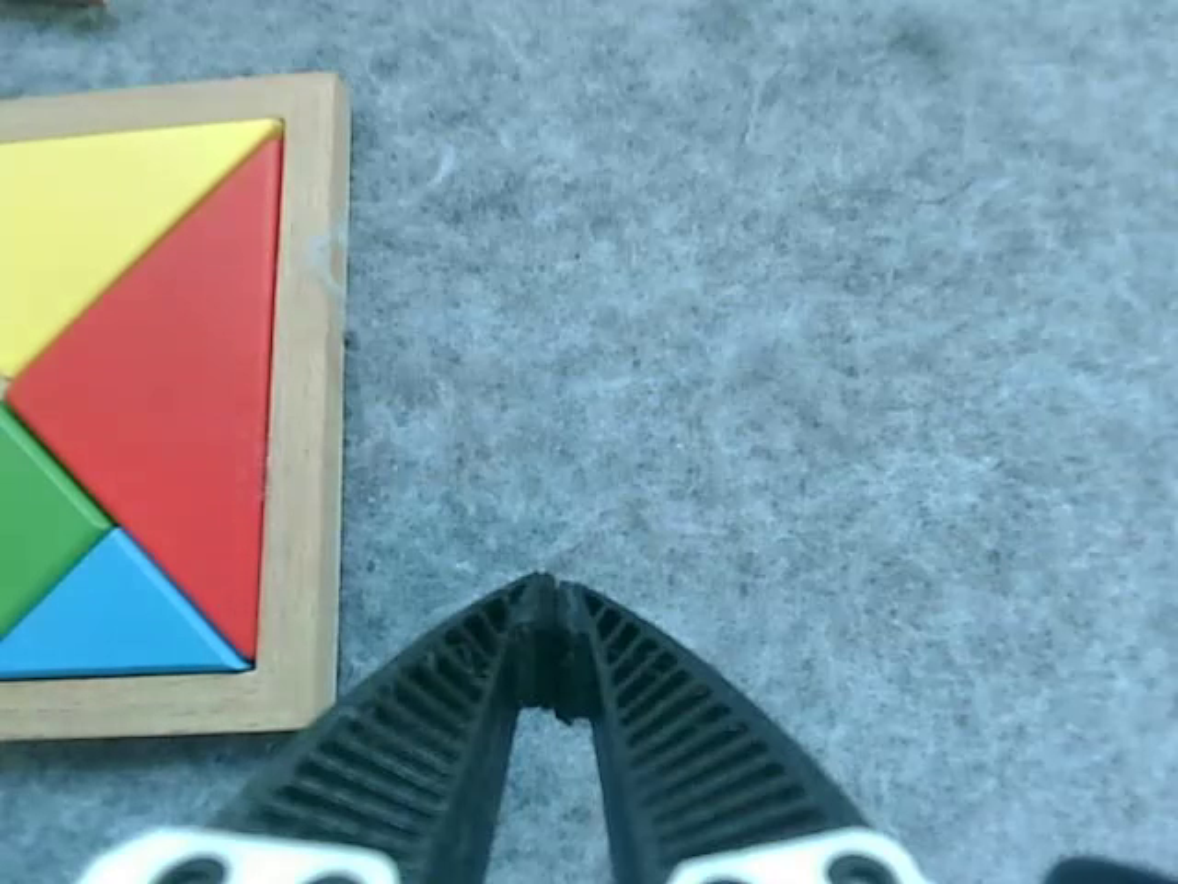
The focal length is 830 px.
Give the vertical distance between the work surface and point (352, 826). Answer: 54 mm
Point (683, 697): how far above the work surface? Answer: 36 mm
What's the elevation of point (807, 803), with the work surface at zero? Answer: 47 mm
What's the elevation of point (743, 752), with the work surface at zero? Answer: 43 mm
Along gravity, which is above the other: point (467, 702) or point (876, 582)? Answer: Point (467, 702)
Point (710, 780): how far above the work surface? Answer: 46 mm
